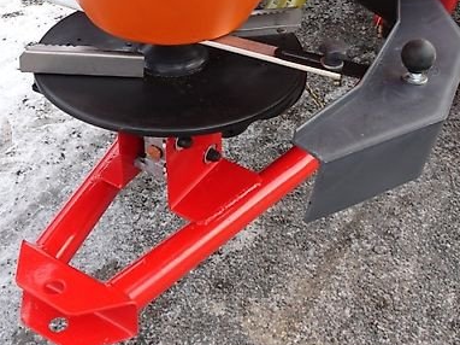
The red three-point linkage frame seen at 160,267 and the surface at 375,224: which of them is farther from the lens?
The surface at 375,224 is the more distant one.
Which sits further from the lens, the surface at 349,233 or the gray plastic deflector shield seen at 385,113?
The surface at 349,233 is the farther one.
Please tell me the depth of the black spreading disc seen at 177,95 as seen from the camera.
It's roughly 1.52 m from the lens.
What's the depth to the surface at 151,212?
About 1.97 m.
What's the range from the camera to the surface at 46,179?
Looks like 2.05 m.
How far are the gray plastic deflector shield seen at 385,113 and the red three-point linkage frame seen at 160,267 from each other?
Close to 0.39 m.
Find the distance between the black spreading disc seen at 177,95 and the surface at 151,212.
approx 0.51 m
